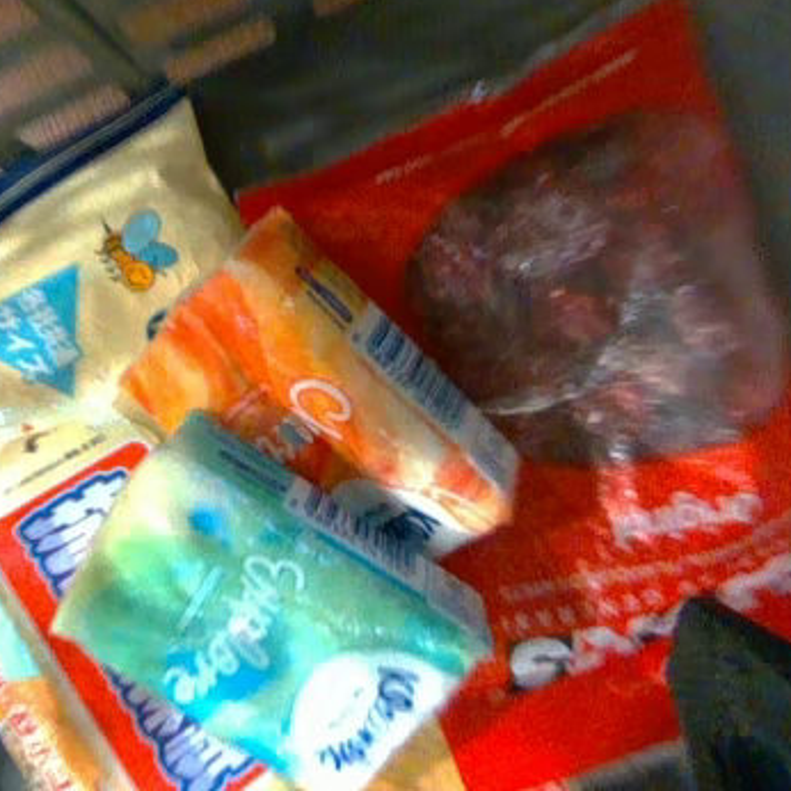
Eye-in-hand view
> Is the separation between the packet at (x=275, y=616) and the tool tip below 3 centimetres? Write 1 for yes and 0 for no.
0
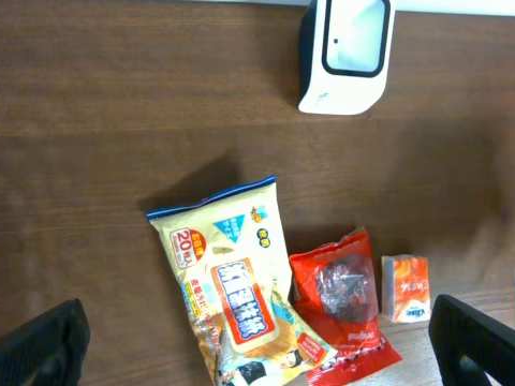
> Is the separation between the packet at (x=221, y=234) and the tool tip below 10 centimetres? Write 1 for yes and 0 for no.
0
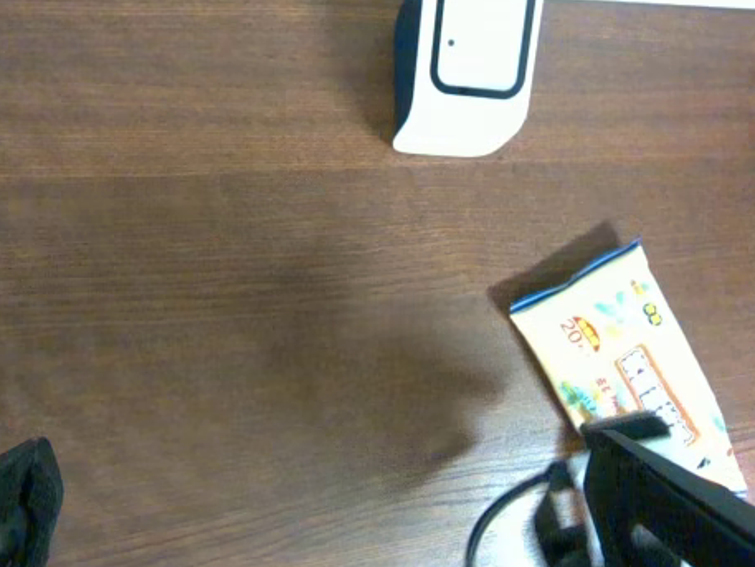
> Is the separation between the packet at (x=598, y=326) and the tool tip below 90 centimetres? Write 1 for yes and 0 for no.
1
